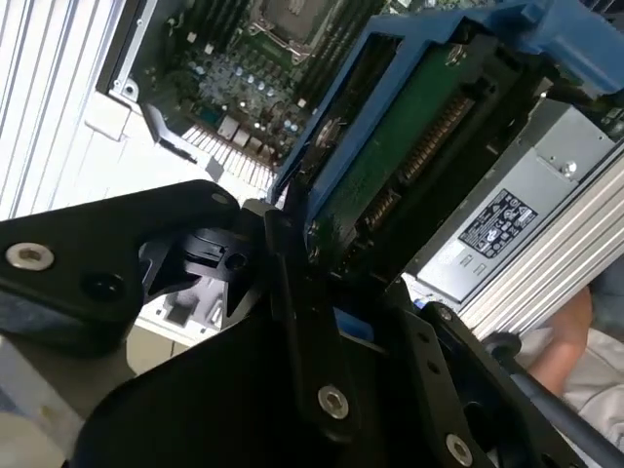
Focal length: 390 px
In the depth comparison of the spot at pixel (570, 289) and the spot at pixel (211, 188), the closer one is the spot at pixel (211, 188).
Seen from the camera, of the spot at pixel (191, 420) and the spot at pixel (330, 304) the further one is the spot at pixel (330, 304).
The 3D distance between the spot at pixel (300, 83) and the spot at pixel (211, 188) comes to 379 mm.
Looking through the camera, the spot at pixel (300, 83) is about 453 mm away.
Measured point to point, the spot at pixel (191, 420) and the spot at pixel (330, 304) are 41 mm apart.
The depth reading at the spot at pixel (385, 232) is 109 mm.
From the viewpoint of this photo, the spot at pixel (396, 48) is 139 mm away.
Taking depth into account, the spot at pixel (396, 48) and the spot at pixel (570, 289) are 678 mm apart.
